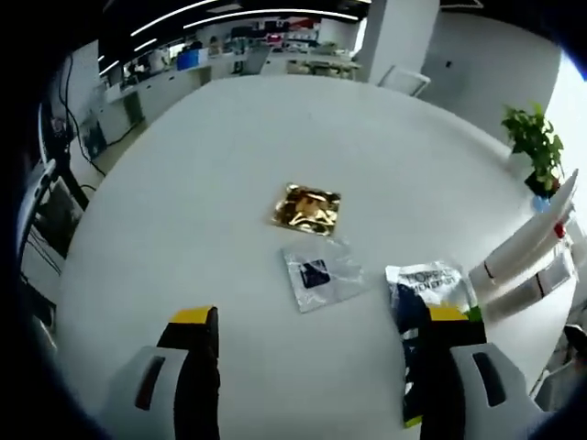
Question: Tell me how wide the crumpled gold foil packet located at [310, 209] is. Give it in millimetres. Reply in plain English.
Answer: Edge to edge, the crumpled gold foil packet located at [310, 209] spans 64 mm.

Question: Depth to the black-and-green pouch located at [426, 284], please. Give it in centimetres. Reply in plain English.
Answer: The depth of the black-and-green pouch located at [426, 284] is 16.3 cm.

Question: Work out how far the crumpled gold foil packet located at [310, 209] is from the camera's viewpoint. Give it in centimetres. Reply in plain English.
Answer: The camera sees the crumpled gold foil packet located at [310, 209] at a depth of 20.4 cm.

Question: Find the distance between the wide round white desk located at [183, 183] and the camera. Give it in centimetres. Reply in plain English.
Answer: From the viewpoint of this photo, the wide round white desk located at [183, 183] is 21.2 cm away.

